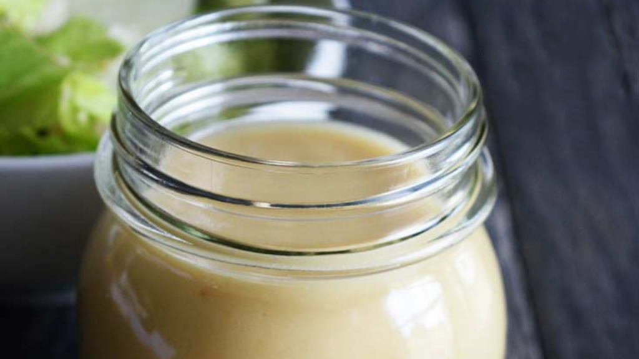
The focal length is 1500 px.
* **depth to pixel x=198, y=283:** 285 mm
* **the jar rim seen at x=440, y=149 camera range:** 284 mm
* **farther-by pixel x=190, y=78 vs pixel x=467, y=305:** 45 mm
* **direct distance the glass jar seen at x=283, y=213–pixel x=198, y=283:** 23 mm
